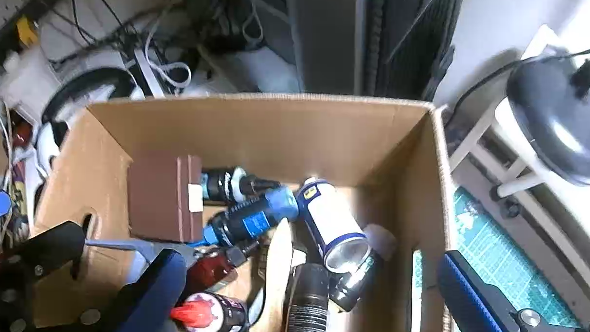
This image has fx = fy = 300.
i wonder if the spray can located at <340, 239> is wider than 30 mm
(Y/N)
Y
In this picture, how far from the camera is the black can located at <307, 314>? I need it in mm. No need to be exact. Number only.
222
